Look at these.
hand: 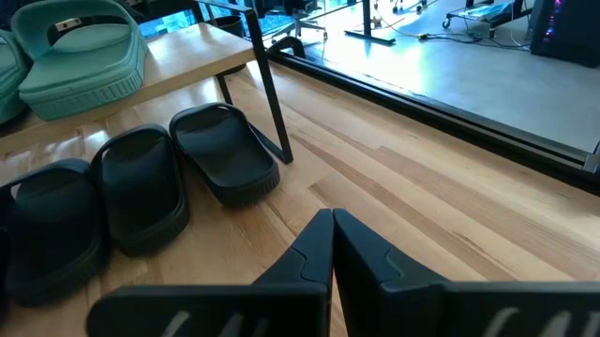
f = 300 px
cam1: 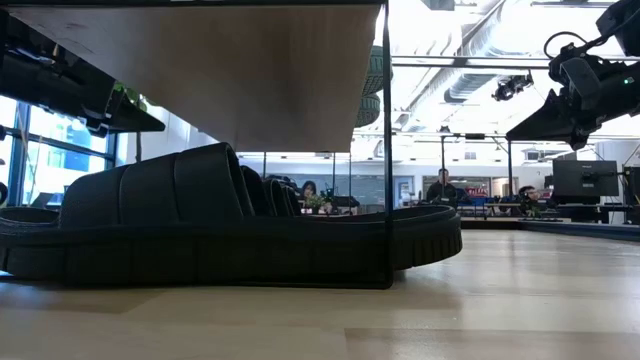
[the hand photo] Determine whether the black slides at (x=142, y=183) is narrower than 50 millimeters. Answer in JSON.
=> {"result": false}
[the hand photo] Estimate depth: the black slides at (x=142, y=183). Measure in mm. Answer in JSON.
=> {"result_mm": 351}
